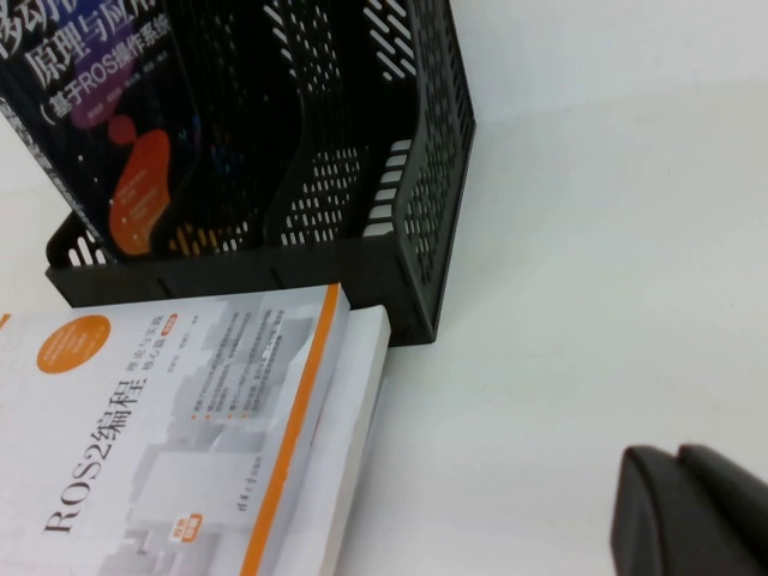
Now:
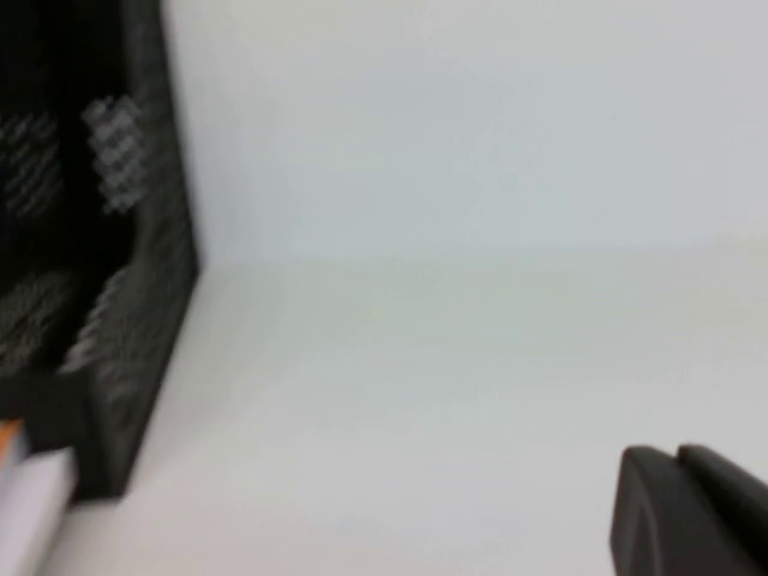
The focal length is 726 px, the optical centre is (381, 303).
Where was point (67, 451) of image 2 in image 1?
[381, 308]
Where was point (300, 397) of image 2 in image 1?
[586, 246]
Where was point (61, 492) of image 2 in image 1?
[384, 340]
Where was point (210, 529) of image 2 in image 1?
[512, 370]
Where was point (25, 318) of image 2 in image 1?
[331, 190]
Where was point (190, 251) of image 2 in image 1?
[465, 109]
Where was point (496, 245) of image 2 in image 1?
out of view
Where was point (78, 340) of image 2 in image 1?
[376, 205]
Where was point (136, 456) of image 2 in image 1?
[438, 307]
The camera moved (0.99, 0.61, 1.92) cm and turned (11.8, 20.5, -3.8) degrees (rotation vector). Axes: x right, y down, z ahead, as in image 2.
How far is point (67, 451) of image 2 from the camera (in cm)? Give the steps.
Same point in image 1: (381, 308)
Lens distortion: small
With the camera's turn undone = (381, 308) rotated by (-11.8, -20.5, 3.8) degrees = (100, 458)
Parallax in x = 100 - 67 = 33 px
Pixels from centre = 100 - 381 = -281 px
Depth = (focal length · move right - pixels from centre · move ahead) / parallax = (726 · 0.99 - (-281) · 1.92) / 33 = (718.74 - (-539.52)) / 33 = 1258.26 / 33 = 38.1 cm
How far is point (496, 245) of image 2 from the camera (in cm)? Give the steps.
Same point in image 1: out of view, so can't triangulate
Estimated depth ≈ 65.0 cm
